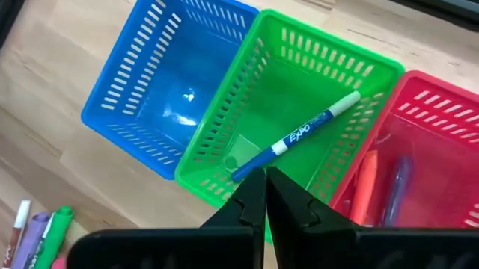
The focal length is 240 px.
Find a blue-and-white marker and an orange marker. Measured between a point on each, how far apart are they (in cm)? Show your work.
Blue-and-white marker: at (296, 138), depth ≈ 21.4 cm
Orange marker: at (366, 179), depth ≈ 20.1 cm
Offset across the image ≈ 6.5 cm
Depth offset = 21.4 − 20.1 = 1.3 cm
Straight-line distance = √(offset across the image² + depth offset²) = √(6.5² + 1.3²) = 6.6 cm
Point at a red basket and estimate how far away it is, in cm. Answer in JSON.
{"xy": [441, 142], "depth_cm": 19.9}
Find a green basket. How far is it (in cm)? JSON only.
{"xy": [299, 98], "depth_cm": 22.8}
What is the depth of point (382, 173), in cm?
20.7
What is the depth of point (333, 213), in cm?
6.5
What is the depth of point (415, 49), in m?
0.21
